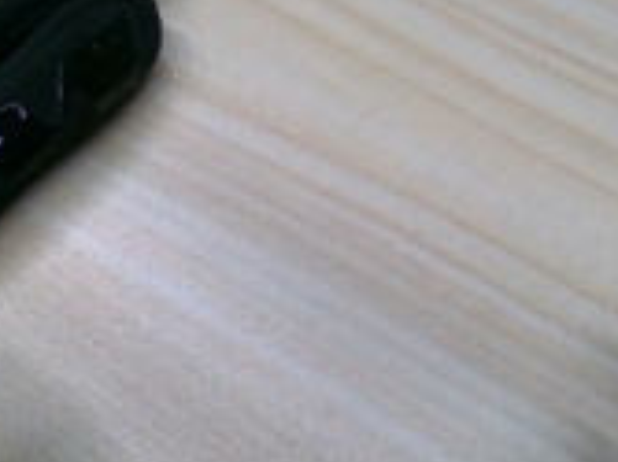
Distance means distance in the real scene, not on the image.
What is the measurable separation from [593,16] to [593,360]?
0.228 ft

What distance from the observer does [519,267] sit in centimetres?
12.4

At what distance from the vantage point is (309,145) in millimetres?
133

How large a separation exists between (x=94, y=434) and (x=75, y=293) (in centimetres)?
2.2

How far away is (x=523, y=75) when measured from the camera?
146mm

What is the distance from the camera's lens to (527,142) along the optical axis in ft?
0.451

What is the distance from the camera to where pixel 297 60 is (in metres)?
0.143

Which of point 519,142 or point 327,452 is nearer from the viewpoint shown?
point 327,452

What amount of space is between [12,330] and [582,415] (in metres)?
0.080

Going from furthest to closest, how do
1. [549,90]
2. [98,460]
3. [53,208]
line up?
1. [549,90]
2. [53,208]
3. [98,460]

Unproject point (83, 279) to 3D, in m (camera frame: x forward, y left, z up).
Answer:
(0.116, 0.033, -0.007)

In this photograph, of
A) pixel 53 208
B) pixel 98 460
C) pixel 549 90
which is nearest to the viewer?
pixel 98 460

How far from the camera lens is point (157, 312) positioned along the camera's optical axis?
11.4 centimetres

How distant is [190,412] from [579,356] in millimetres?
55

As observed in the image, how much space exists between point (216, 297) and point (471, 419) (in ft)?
0.129

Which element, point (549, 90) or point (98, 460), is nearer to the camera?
point (98, 460)

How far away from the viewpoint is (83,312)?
4.45 inches

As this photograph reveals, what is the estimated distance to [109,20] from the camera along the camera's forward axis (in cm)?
13.1

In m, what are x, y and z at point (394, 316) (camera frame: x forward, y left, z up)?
(0.117, -0.012, -0.012)

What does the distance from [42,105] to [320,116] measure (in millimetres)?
45

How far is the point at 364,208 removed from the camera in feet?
0.418

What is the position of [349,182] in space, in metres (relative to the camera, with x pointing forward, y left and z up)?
(0.130, -0.006, 0.007)

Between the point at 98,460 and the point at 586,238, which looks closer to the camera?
the point at 98,460
